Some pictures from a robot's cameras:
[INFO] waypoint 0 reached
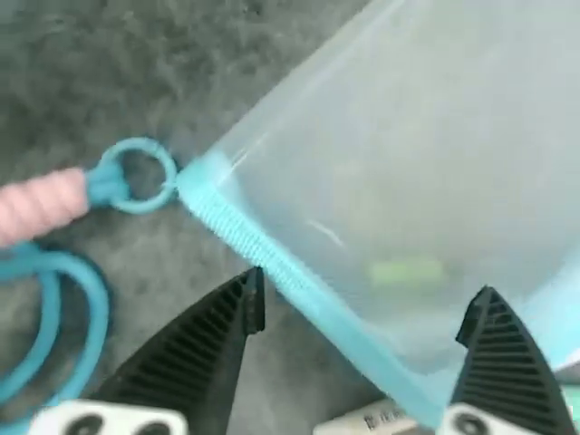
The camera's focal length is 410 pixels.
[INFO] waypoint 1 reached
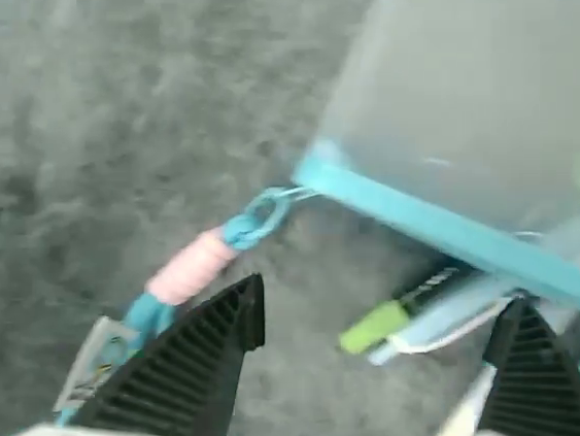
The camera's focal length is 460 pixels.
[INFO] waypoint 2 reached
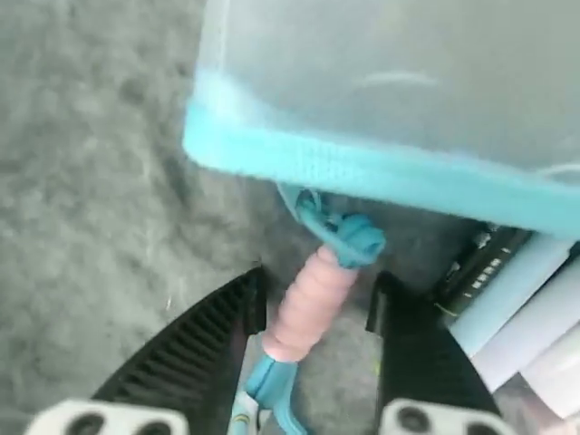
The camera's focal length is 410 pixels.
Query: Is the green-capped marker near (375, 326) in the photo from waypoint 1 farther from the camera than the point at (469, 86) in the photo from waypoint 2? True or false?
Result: True
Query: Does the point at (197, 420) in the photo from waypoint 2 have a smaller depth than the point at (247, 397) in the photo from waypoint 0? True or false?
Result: True
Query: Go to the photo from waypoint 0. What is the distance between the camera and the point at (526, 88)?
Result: 14.5cm
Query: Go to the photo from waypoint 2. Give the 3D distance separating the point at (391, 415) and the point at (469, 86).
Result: 7.4cm
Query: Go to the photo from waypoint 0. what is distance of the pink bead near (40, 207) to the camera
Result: 11.3cm
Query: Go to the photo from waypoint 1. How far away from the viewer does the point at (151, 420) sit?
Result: 8.1cm
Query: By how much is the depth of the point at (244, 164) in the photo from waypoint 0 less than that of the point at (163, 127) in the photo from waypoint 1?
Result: 4.1cm
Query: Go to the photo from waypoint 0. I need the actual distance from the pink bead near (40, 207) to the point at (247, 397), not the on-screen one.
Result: 9.6cm
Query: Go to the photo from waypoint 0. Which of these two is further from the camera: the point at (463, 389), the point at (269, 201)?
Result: The point at (269, 201)
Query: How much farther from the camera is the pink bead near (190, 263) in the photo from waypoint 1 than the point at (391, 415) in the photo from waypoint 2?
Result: 10.1cm
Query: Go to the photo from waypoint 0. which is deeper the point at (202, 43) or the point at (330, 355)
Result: The point at (330, 355)
